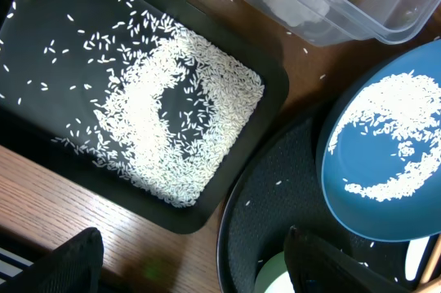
L/R of the blue plate at (x=413, y=216) w.r.t. gripper ... right
end effector approach distance the blue plate at (x=413, y=216) ... 0.161 meters
